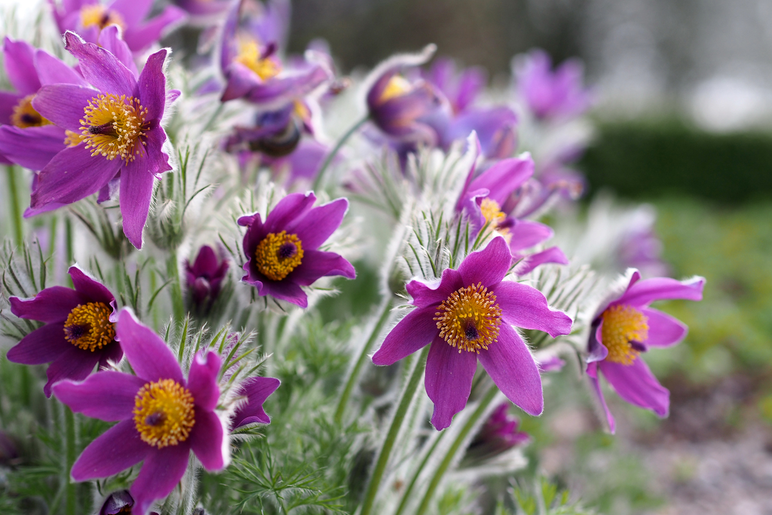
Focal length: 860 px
the purple pasque flower located at (105,132) end-to-end length	2.7 in.
sensor-to-flower facing the camera located at (474,332) distance	10.4 in.
the flower petal located at (448,380) depth value	10.7 in.
the flower petal located at (448,380) aperture needed	0.6 in.
camera depth of the purple pasque flower located at (105,132)	10.7 in.
the flower facing the camera located at (474,332) aperture needed	2.2 in.
